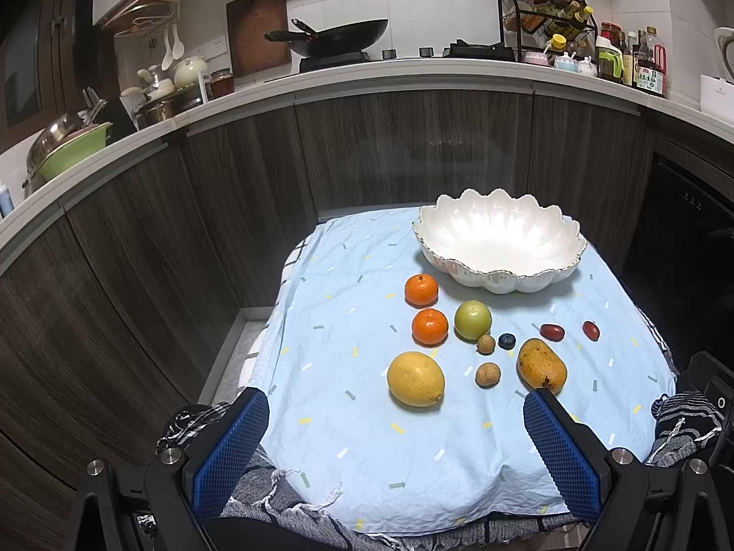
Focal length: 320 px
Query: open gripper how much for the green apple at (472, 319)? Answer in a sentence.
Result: The width across the green apple at (472, 319) works out to 49 mm.
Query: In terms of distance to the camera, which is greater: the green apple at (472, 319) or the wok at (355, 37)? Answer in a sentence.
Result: Between the wok at (355, 37) and the green apple at (472, 319), the one that lies farther from the camera is the wok.
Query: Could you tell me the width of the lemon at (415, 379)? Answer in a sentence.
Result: To grasp the lemon at (415, 379), the gripper must open about 57 mm.
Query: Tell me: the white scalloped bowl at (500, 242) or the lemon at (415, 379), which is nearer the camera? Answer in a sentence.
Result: Weighing the white scalloped bowl at (500, 242) against the lemon at (415, 379) for camera distance, the nearer is the lemon.
